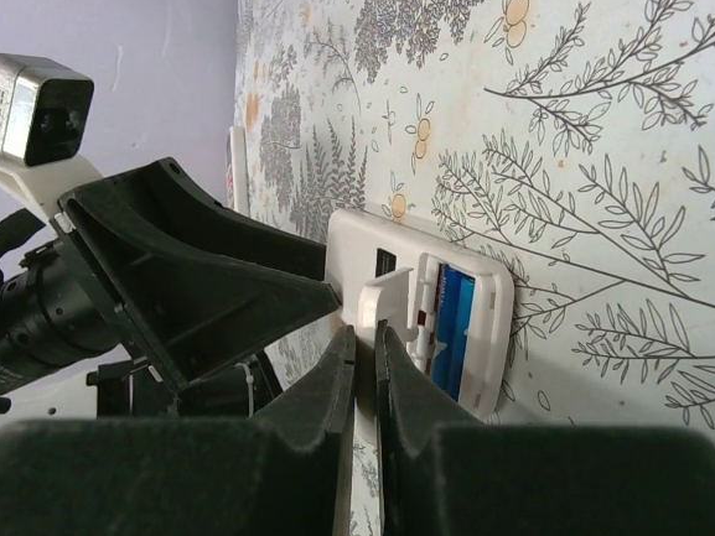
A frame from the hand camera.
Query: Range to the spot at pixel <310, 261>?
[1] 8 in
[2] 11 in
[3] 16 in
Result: 2
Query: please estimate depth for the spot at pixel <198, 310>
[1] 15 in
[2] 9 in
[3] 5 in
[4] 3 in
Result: 2
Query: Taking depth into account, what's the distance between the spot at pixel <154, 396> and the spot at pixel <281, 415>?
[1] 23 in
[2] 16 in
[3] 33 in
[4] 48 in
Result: 2
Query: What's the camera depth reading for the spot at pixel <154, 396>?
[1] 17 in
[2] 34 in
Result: 1
